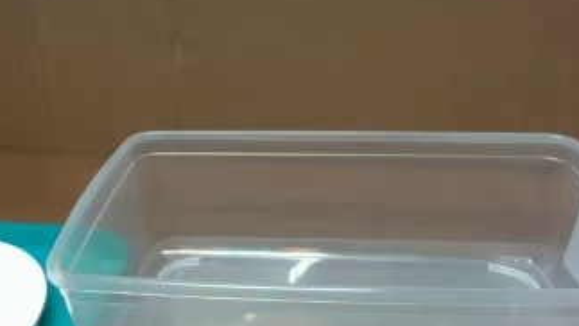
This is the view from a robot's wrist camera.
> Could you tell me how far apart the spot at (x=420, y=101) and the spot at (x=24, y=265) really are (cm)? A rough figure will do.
40
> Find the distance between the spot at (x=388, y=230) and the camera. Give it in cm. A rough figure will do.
45
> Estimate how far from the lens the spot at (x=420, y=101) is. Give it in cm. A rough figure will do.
60
